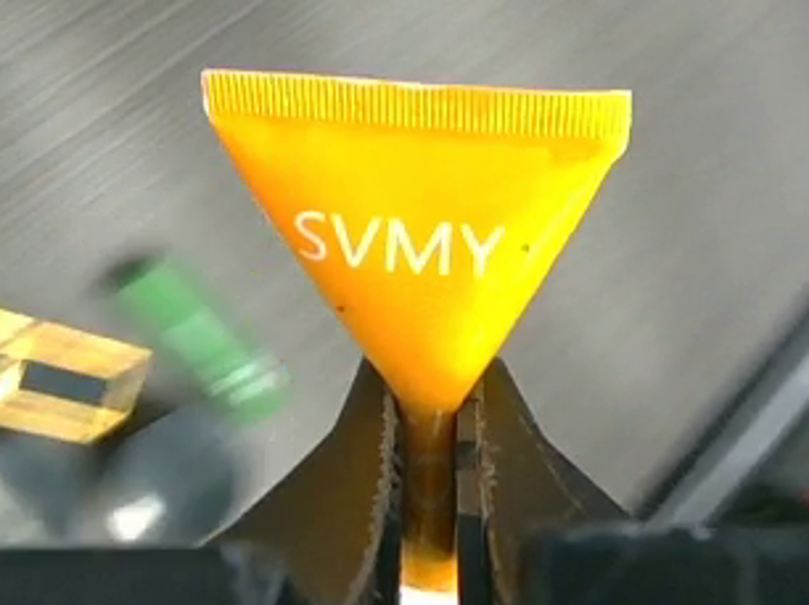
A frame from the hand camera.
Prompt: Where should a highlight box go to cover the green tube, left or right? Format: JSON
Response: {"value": "left"}

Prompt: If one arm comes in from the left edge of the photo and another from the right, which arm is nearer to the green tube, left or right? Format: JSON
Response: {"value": "left"}

